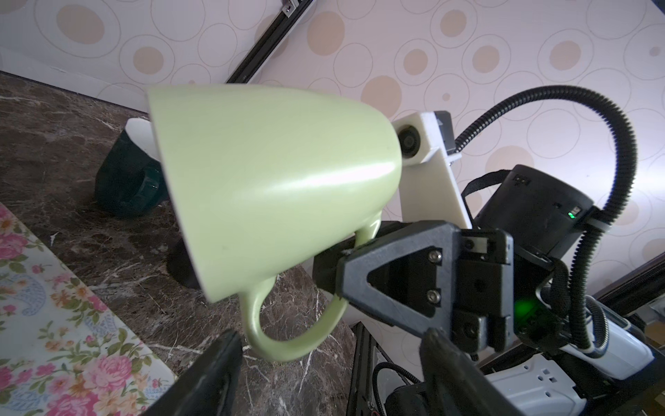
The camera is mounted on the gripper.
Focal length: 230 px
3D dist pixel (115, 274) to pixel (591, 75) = 92.6 cm
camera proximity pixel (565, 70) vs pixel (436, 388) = Pixel (436, 388)
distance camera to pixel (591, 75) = 50.9 cm
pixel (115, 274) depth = 27.3 cm
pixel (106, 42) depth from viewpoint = 41.6 cm
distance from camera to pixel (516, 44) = 53.5 cm
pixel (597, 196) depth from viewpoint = 53.0 cm
